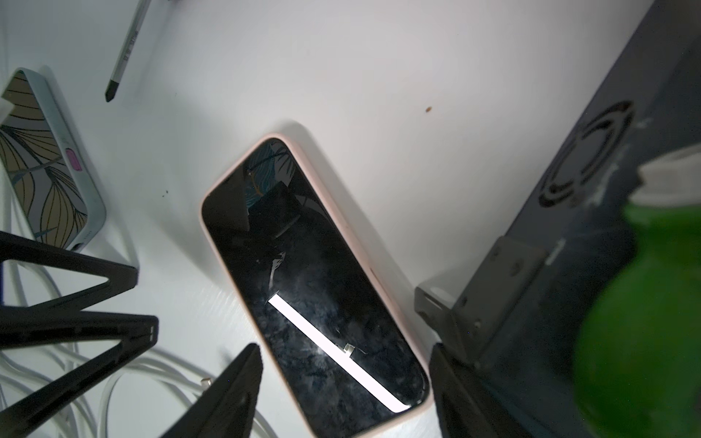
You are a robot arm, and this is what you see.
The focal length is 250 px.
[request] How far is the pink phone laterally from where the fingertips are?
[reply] left by 17 mm
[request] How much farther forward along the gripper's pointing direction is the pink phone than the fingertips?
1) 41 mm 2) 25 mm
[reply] 1)
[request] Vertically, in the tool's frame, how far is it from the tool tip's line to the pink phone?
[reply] up by 4 mm
